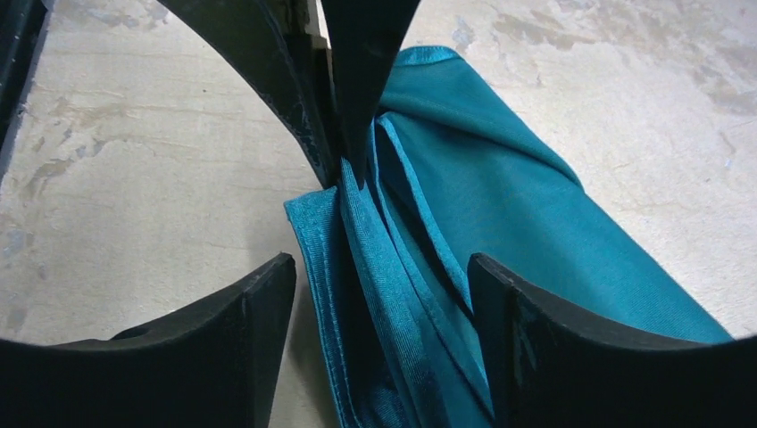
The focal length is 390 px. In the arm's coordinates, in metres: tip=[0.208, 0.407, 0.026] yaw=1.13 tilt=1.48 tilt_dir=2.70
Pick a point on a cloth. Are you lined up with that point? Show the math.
Cloth: pixel (471, 191)
Going straight down, the gripper lands at: (381, 260)
Gap right in the picture ≈ 0.044 m
Gap up in the picture ≈ 0.046 m
Picture right, in the arm's axes = (cos(yaw), sin(yaw)) = (cos(1.13), sin(1.13)) = (0.427, 0.904)
Picture up, in the arm's axes = (-sin(yaw), cos(yaw)) = (-0.904, 0.427)
Move = gap right × picture right + gap up × picture up = 0.044 × (0.427, 0.904) + 0.046 × (-0.904, 0.427) = (-0.023, 0.059) m
Target = tip + move = (0.208, 0.407) + (-0.023, 0.059) = (0.185, 0.466) m
Distance to move = √((-0.023)² + 0.059²) = 0.063 m
Lined up (within 0.02 m)? 0.063 ≥ 0.02, so no
